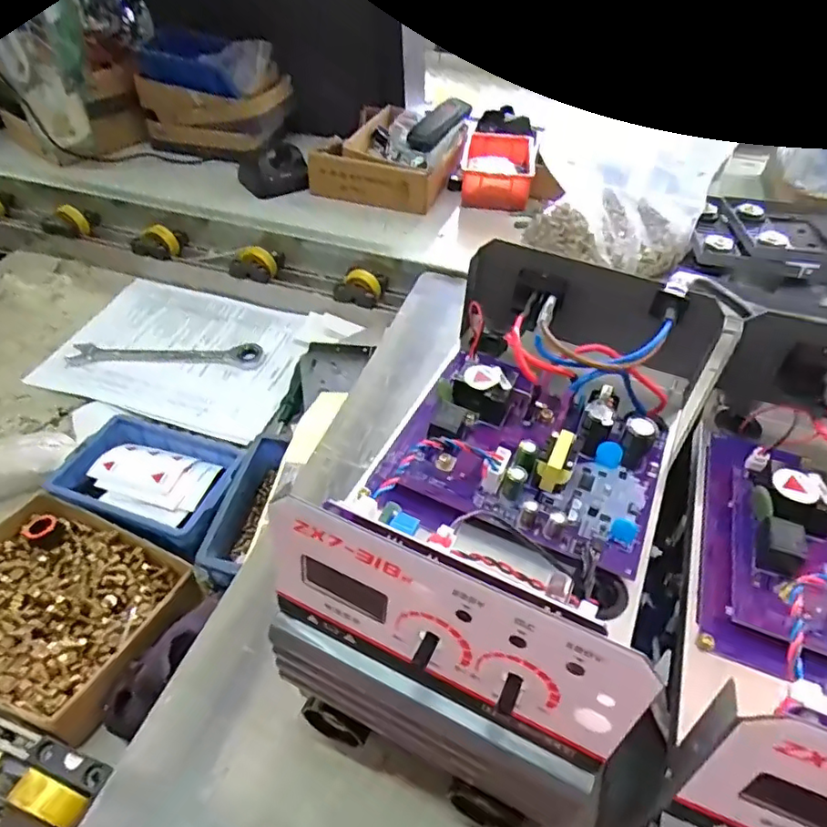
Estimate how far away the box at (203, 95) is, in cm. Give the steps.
Endpoints: (135, 88), (293, 88)
Actual span ≈ 23.7 cm
Span in pixels = 293 - 135 = 158 px
Focal length ≈ 580 px
Depth = focal length * actual span / span in pixels = 580 * 23.7 / 158 = 87.0 cm
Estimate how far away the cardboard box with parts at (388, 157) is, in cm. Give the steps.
Endpoints: (307, 156), (461, 156)
Actual span ≈ 22.7 cm
Span in pixels = 461 - 307 = 154 px
Depth = focal length * actual span / span in pixels = 580 * 22.7 / 154 = 85.5 cm
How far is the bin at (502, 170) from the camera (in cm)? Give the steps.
Endpoints: (498, 133), (498, 210)
Actual span ≈ 11.1 cm
Span in pixels = 210 - 133 = 77 px
Depth = focal length * actual span / span in pixels = 580 * 11.1 / 77 = 83.6 cm
